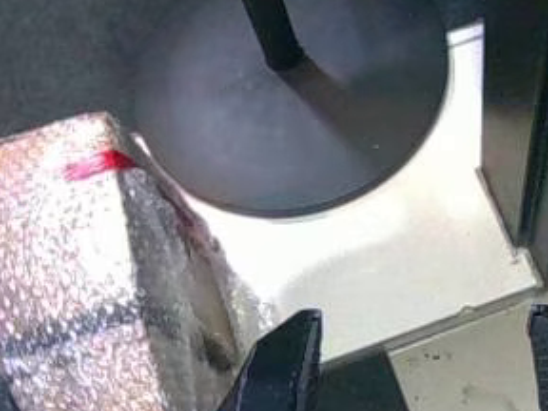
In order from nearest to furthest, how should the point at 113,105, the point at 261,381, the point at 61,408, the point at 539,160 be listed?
the point at 261,381 → the point at 61,408 → the point at 539,160 → the point at 113,105

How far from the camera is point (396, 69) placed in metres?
0.808

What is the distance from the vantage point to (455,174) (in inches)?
29.62

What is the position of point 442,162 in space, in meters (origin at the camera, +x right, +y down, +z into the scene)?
(0.169, -0.043, 0.758)

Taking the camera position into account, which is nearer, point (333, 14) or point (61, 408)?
point (61, 408)

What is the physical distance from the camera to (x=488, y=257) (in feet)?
2.392

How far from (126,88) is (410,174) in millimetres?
333

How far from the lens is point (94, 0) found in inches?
36.99

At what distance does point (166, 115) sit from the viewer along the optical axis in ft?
2.760

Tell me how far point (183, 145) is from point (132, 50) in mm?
151

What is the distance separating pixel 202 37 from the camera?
859 millimetres

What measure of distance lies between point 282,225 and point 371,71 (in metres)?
0.189

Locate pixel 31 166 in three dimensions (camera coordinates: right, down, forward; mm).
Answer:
(-168, -27, 562)

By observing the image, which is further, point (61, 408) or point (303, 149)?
point (303, 149)

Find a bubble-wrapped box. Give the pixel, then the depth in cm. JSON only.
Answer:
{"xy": [25, 299], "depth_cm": 51.6}

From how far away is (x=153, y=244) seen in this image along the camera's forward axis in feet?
1.795

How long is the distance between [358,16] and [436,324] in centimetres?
34.9

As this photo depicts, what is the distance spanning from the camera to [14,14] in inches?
37.84
